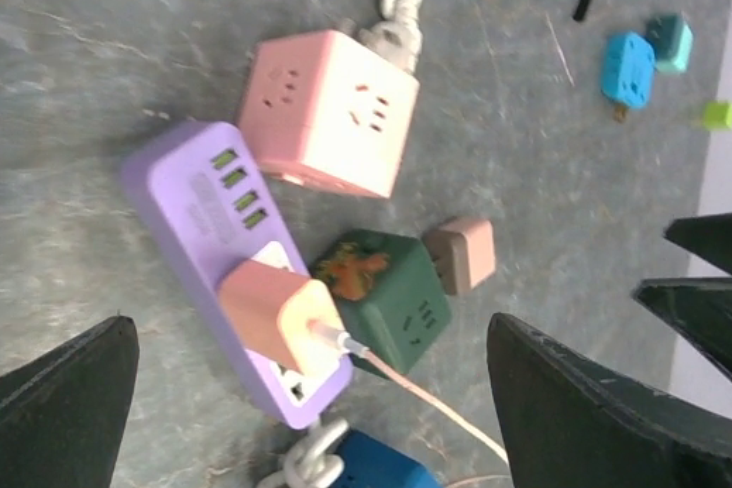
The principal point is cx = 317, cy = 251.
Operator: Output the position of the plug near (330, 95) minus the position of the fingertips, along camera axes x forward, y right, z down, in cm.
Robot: 10.8, 0.8, -8.5
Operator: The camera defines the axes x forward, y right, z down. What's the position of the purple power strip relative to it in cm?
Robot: 25.5, -5.0, -2.5
